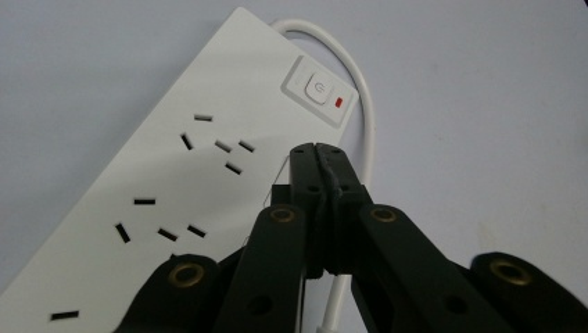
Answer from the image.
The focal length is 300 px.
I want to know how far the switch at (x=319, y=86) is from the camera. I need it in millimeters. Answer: 167 mm
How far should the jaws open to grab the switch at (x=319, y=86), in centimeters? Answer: 1.3 cm
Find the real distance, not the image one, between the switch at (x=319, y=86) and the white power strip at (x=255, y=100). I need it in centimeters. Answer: 3.8 cm
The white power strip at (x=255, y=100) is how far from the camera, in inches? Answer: 5.9 in
